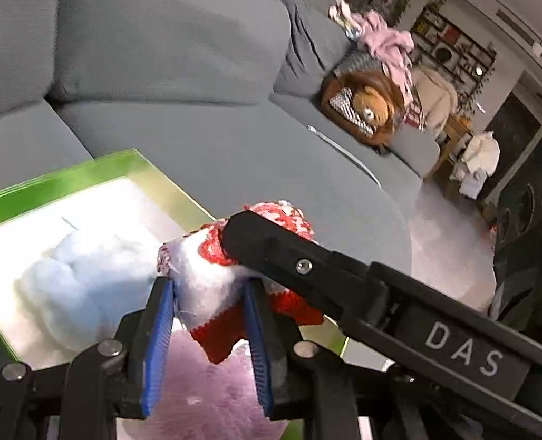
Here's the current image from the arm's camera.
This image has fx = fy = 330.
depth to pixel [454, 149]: 309.2 cm
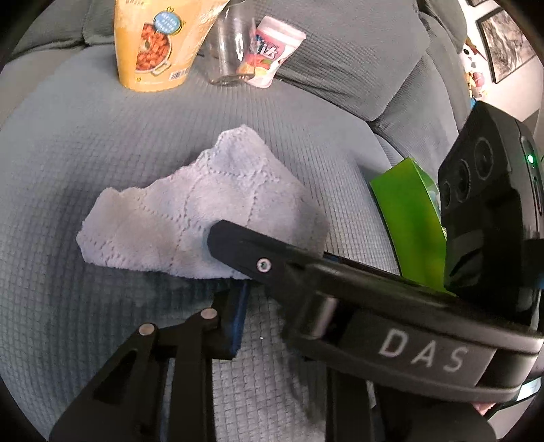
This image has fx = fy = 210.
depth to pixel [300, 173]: 20.0 cm
